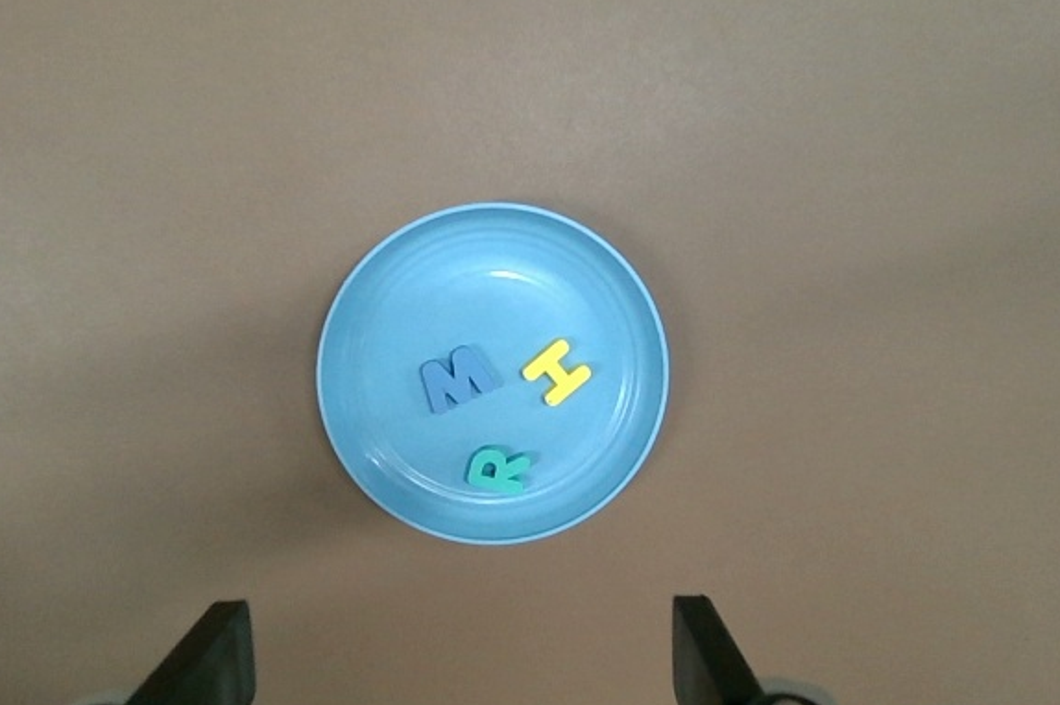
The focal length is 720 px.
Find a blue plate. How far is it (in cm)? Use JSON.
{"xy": [440, 427], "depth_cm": 42.3}
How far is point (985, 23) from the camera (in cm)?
39.9
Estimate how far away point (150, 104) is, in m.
0.39
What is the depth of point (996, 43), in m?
0.40
